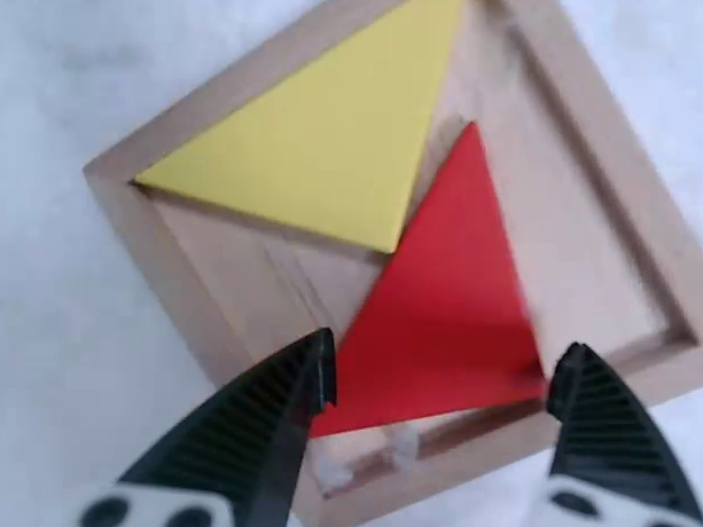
the red triangle at <448, 295> camera distance: 0.151 m
the red triangle at <448, 295> → the yellow triangle at <321, 158> length: 0.054 m
camera depth of the surface at <76, 427>: 0.196 m
distance the surface at <357, 356> to the surface at <299, 50>: 0.090 m
camera depth of the surface at <639, 162>: 0.135 m
d(the surface at <321, 384>, the surface at <554, 162>): 0.087 m
